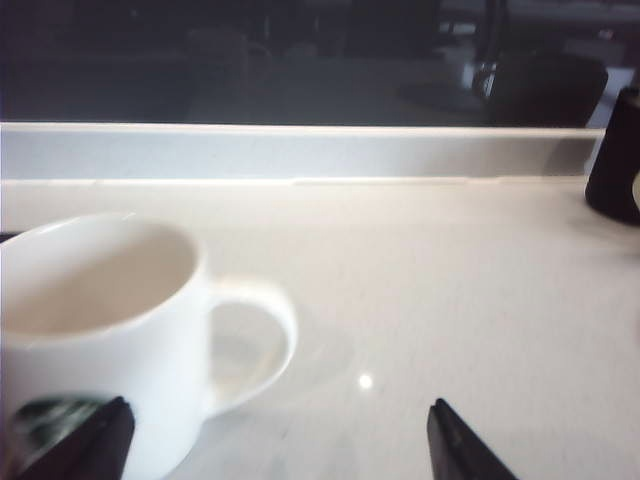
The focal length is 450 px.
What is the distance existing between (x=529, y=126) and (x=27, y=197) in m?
0.510

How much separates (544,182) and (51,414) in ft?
1.637

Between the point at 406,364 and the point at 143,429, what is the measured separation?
14.5cm

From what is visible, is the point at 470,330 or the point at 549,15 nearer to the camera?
the point at 470,330

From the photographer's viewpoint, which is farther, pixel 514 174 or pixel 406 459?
pixel 514 174

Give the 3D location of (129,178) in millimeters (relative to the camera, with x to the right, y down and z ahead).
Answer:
(-196, -60, 456)

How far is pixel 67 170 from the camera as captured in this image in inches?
17.53

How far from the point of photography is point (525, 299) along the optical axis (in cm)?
31.9

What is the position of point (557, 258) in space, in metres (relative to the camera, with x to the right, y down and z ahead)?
(0.186, 0.016, 0.367)

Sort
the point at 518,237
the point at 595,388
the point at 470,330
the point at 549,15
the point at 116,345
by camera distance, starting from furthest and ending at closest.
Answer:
the point at 549,15 → the point at 518,237 → the point at 470,330 → the point at 595,388 → the point at 116,345

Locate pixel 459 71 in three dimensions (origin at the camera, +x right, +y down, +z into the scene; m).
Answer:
(0.135, -0.168, 0.460)

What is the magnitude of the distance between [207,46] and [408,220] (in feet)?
0.800

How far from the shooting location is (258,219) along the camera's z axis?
1.326 feet

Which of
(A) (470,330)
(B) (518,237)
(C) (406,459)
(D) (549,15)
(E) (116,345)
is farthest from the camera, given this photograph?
(D) (549,15)

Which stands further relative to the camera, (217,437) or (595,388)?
(595,388)

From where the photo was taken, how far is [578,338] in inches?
11.26

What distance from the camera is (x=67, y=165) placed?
44.3 cm

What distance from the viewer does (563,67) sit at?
47.2 centimetres

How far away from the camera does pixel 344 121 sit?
1.546ft

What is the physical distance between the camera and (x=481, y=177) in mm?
505

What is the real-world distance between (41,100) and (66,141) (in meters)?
0.043

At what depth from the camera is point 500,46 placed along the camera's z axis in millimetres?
452

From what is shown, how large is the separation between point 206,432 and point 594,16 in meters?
0.502
